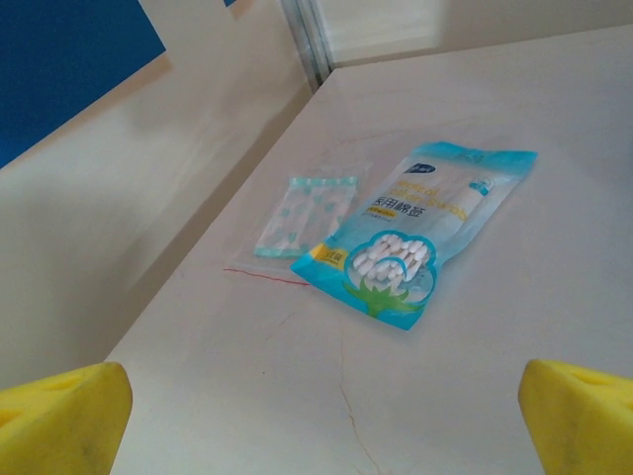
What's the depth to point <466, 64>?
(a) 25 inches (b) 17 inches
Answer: (b) 17 inches
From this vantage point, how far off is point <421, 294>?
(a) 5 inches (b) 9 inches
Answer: (b) 9 inches
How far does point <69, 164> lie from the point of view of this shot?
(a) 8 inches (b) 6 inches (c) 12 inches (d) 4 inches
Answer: (c) 12 inches
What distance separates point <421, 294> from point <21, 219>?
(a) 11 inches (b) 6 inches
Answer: (a) 11 inches
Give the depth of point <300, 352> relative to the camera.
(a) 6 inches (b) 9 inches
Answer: (b) 9 inches
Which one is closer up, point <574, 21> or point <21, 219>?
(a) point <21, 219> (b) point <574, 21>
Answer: (a) point <21, 219>
